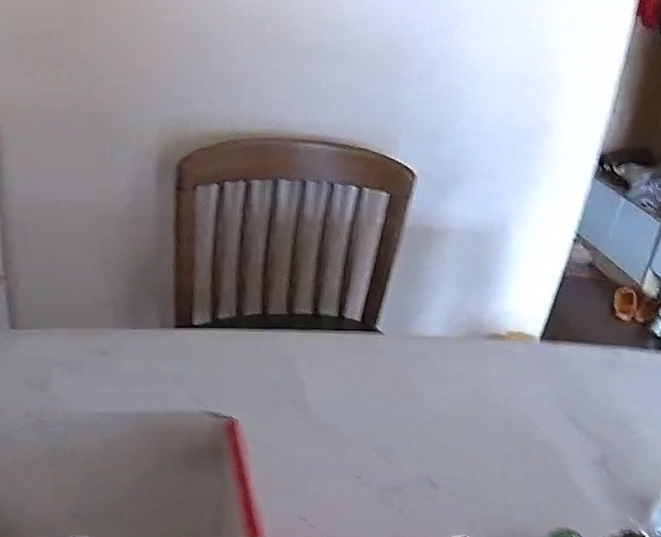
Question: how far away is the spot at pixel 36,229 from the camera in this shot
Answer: approximately 117.3 centimeters

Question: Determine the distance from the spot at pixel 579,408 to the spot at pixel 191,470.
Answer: approximately 42.9 centimeters

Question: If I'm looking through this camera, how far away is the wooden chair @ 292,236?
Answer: approximately 128.0 centimeters

